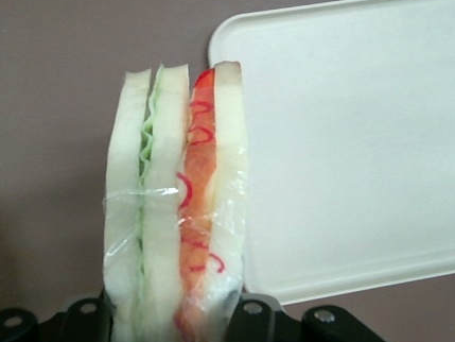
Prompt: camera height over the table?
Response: The camera is 373 mm above the table.

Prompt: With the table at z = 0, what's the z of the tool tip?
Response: The fingertips are 213 mm off the table.

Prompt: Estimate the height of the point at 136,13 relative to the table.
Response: Measured up from the table, the point at 136,13 is at 0 mm.

